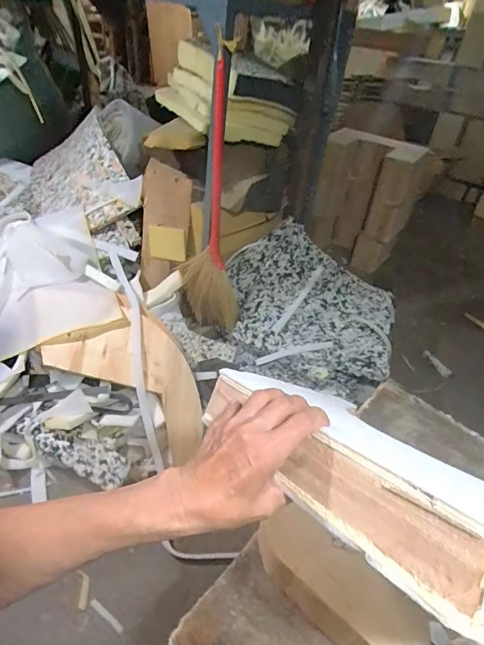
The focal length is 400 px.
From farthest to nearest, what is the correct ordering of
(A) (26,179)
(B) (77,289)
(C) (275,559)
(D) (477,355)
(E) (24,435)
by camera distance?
(D) (477,355)
(A) (26,179)
(B) (77,289)
(E) (24,435)
(C) (275,559)

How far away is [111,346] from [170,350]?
23.8 centimetres

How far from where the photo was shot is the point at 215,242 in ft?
5.145

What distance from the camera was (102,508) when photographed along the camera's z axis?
319mm

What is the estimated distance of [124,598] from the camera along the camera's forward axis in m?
1.219

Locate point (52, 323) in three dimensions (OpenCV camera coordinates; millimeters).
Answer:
(-737, 4, 1539)

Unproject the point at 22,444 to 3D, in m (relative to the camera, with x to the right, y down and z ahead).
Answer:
(-0.834, 0.462, 1.500)

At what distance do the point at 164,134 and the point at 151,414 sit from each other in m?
1.150

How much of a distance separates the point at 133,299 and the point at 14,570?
1701 mm

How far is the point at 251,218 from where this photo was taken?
179.9 cm

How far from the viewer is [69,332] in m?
1.547

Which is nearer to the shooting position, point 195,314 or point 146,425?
point 146,425

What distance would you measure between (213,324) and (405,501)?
1.668 metres

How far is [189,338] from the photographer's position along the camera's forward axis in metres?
1.785

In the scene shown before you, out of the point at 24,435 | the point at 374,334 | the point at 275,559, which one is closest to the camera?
the point at 275,559

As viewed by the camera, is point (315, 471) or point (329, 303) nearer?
point (315, 471)

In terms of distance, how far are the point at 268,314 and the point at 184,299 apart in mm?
389

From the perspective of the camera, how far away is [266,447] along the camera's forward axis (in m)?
0.319

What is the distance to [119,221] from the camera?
1936 mm

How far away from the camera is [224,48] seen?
4.047ft

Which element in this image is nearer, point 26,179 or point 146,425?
point 146,425

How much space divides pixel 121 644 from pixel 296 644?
2.708 feet

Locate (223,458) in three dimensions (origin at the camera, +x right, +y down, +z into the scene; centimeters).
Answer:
(-1.5, 11.1, 32.3)
